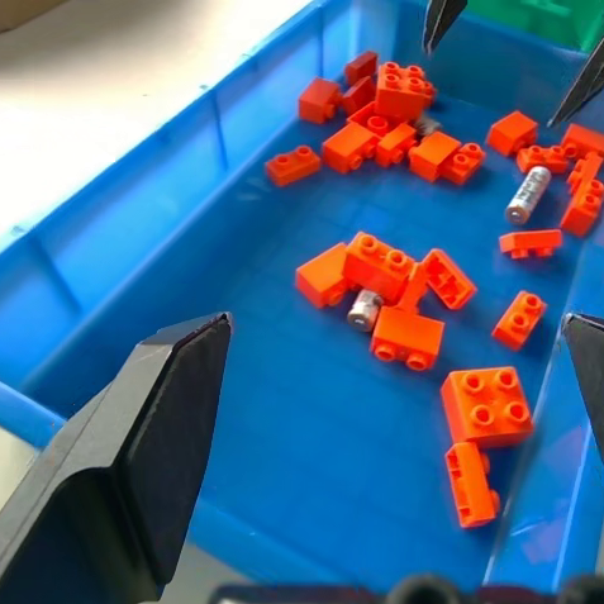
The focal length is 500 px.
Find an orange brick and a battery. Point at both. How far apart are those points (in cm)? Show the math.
Orange brick: at (514, 328), depth ≈ 23.6 cm
Battery: at (519, 208), depth ≈ 28.1 cm
Difference in the image plane ≈ 6.8 cm
Depth difference = 28.1 - 23.6 = 4.5 cm
Distance = √(difference in the image plane² + depth difference²) = √(6.8² + 4.5²) = 8.2 cm
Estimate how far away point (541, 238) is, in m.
0.27
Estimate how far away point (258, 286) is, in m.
0.25
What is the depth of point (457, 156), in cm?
30.3
